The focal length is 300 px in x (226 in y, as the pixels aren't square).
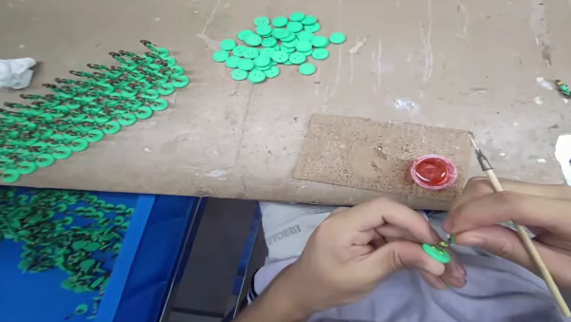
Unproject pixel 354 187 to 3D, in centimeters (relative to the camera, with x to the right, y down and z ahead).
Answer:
(6.6, 3.3, 29.2)

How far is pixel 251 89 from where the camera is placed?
32.3 cm

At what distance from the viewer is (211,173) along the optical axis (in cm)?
33.3

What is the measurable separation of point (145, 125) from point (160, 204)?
18.5cm

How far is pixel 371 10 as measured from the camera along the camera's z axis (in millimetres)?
289

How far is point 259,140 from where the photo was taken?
31.9 cm

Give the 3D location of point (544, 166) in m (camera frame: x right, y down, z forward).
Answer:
(0.241, 0.012, 0.246)

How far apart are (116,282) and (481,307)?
429mm

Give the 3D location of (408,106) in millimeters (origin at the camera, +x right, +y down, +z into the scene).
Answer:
(122, -71, 279)

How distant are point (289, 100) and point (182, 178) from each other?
0.14 m

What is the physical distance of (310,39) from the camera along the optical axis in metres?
0.30

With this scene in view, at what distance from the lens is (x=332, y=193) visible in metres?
0.30

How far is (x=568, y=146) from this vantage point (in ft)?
0.79

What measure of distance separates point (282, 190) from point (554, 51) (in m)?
0.34

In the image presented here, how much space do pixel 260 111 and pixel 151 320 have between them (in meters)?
0.47

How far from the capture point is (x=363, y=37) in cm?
29.1

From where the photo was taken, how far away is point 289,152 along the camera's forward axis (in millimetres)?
312

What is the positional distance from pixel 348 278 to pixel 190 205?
1.324ft
